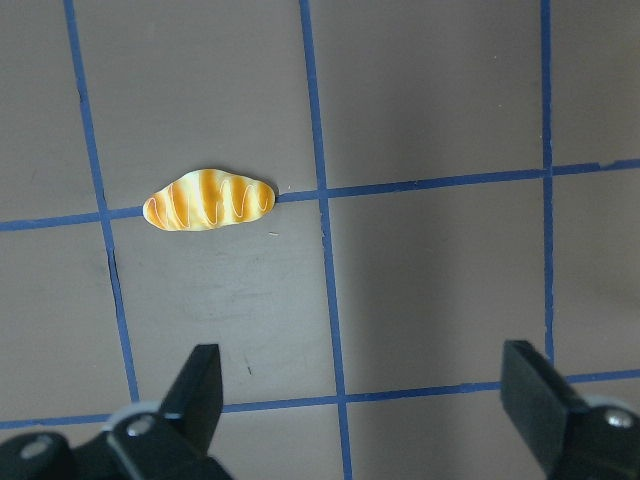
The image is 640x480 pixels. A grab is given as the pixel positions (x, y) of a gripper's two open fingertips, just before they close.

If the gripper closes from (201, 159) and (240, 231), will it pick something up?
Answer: Yes

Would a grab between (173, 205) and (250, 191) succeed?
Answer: No

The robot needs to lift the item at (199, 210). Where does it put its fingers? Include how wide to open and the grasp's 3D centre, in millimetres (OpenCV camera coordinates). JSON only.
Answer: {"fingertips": [[210, 158], [213, 237]], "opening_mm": 83, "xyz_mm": [-123, -42, 493]}

